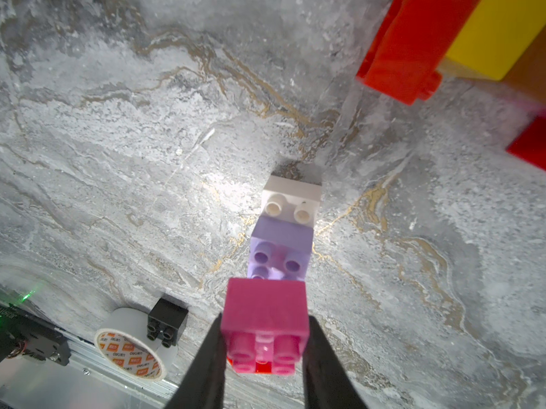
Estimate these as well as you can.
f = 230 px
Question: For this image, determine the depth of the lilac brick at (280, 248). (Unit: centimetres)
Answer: around 12.0 cm

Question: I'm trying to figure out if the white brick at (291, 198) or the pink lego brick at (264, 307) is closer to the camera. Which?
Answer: the pink lego brick

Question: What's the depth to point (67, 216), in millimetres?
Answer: around 201 mm

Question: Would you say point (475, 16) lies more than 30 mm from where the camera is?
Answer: yep

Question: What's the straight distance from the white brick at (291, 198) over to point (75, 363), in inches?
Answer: around 17.7 in

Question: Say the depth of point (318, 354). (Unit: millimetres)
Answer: around 73 mm

